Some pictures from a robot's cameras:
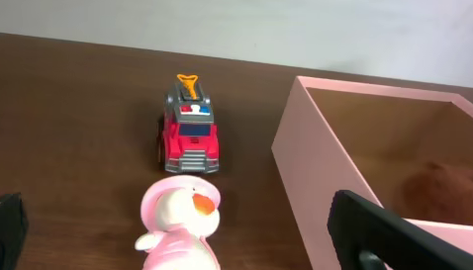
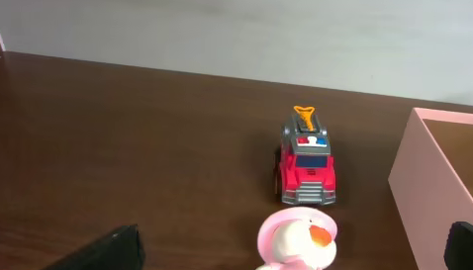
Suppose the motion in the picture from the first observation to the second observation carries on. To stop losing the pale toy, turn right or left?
Right.
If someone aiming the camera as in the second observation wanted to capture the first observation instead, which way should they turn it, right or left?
Right.
